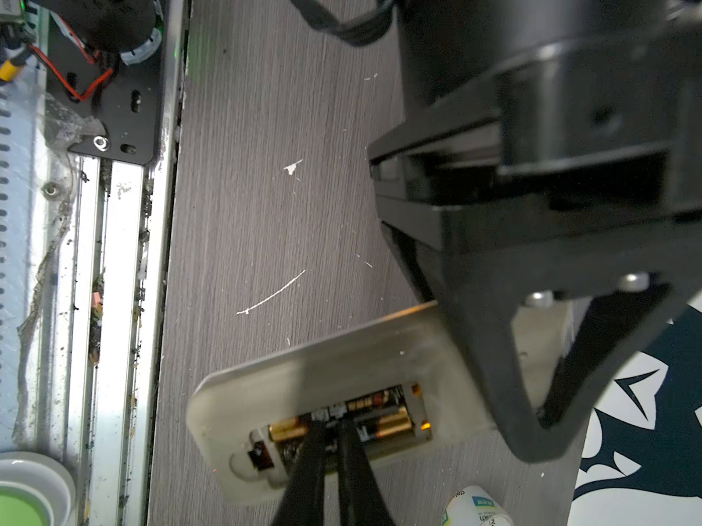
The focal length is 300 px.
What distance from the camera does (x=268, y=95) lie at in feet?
0.906

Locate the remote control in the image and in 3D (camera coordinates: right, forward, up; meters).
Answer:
[343,360], at (-0.003, 0.090, -0.028)

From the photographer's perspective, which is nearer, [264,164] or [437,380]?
[437,380]

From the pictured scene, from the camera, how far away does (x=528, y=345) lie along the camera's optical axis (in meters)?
0.093

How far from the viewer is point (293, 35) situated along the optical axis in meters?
0.280

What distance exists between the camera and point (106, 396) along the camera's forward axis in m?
0.245

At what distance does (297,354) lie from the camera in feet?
0.299

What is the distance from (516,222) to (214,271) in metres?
0.268

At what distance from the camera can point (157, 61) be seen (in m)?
0.229

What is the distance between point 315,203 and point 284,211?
0.111 feet

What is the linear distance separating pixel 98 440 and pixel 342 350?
0.972ft

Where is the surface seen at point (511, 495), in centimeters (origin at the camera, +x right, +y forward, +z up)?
(26.4, 49.9, -36.1)

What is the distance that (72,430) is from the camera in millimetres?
235

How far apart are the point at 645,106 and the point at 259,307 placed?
0.291 meters

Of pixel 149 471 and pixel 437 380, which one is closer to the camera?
pixel 437 380

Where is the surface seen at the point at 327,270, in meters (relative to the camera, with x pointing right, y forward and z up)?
(-0.028, 0.319, -0.008)

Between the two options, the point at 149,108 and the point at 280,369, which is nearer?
the point at 280,369

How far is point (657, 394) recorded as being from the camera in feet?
1.711
